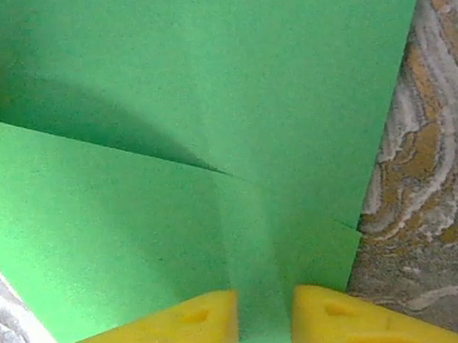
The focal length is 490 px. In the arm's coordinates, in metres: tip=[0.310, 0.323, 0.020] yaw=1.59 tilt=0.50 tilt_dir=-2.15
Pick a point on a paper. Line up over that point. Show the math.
Paper: at (262, 326)
Where the gripper would land: (272, 306)
Offset right in the image ≈ -0.003 m
Offset up in the image ≈ -0.005 m
Image right, in the arm's axes = (cos(yaw), sin(yaw)) = (cos(1.59), sin(1.59)) = (-0.019, 1.000)
Image up, in the arm's axes = (-sin(yaw), cos(yaw)) = (-1.000, -0.019)
Move = offset right × image right + offset up × image up = -0.003 × (-0.019, 1.000) + (-0.005) × (-1.000, -0.019) = (0.005, -0.003) m
Goal = tip + move = (0.310, 0.323) + (0.005, -0.003) = (0.315, 0.320) m
Distance to move = √(0.005² + (-0.003)²) = 0.006 m
Lined up before the move (within 0.02 m)? 0.006 < 0.02, so yes
